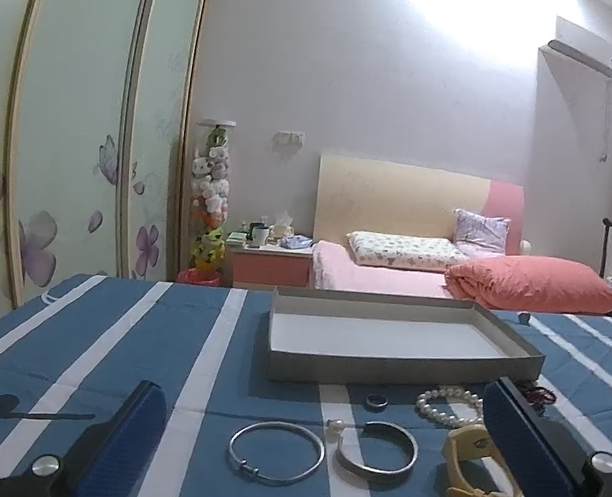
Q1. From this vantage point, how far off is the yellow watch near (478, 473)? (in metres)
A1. 0.24

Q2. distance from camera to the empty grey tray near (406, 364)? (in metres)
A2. 0.36

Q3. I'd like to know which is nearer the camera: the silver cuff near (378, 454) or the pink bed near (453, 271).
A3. silver cuff

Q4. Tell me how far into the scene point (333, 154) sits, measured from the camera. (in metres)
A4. 2.38

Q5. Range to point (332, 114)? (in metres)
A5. 2.33

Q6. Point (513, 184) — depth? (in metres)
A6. 2.39

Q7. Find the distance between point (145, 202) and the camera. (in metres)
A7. 1.80

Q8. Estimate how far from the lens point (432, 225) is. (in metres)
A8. 2.40

